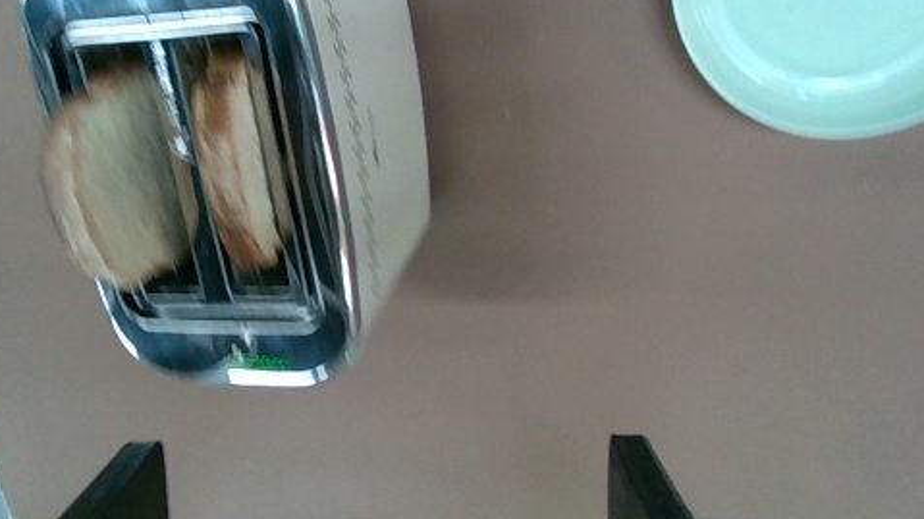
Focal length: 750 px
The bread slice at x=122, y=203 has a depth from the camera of 14.1in.
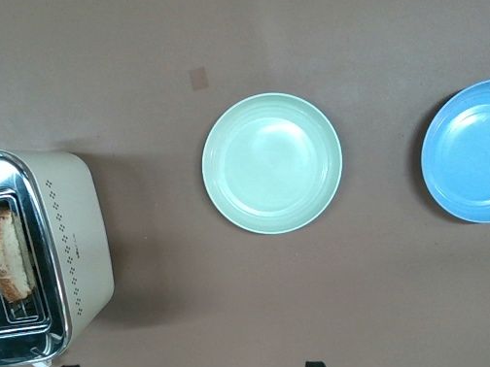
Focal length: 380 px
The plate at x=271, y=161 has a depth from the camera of 21.8in.
